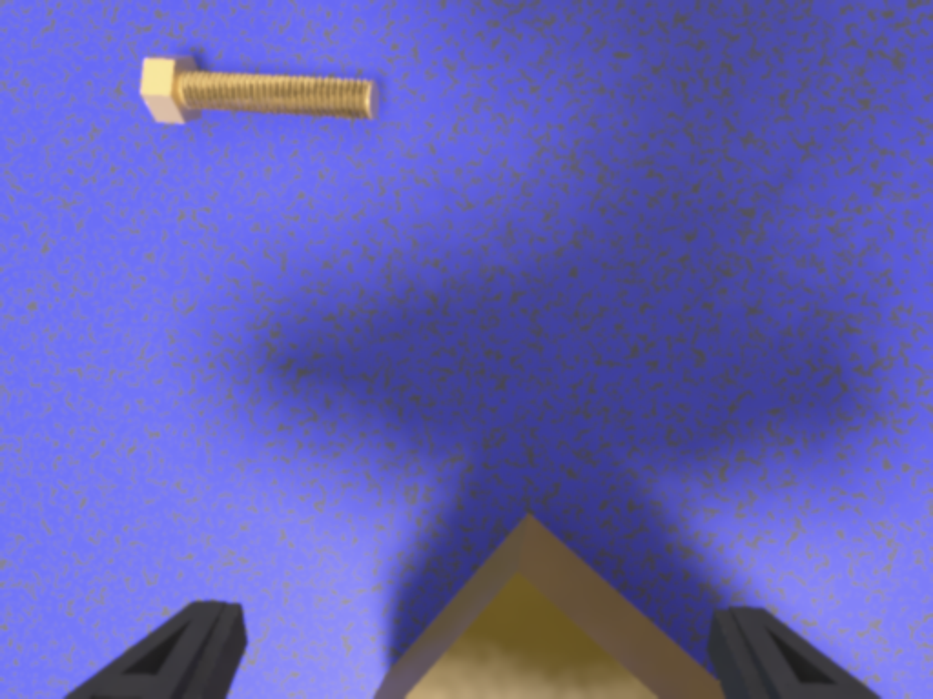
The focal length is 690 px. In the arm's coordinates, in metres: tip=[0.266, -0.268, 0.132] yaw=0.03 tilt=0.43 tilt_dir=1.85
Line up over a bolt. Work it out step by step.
Bolt: at (272, 95)
Spot straight below the gripper: (503, 534)
Error right in the image ≈ -0.045 m
Error up in the image ≈ 0.089 m
Image right, in the arm's axes = (cos(yaw), sin(yaw)) = (cos(0.03), sin(0.03)) = (1.000, 0.030)
Image up, in the arm's axes = (-sin(yaw), cos(yaw)) = (-0.030, 1.000)
Move = error right * image right + error up * image up = -0.045 * (1.000, 0.030) + 0.089 * (-0.030, 1.000) = (-0.048, 0.088) m
Goal = tip + move = (0.266, -0.268) + (-0.048, 0.088) = (0.218, -0.180) m
Distance to move = sqrt((-0.048)^2 + 0.088^2) = 0.100 m
Lined up before moving (within 0.02 m)? 0.100 >= 0.02, so no
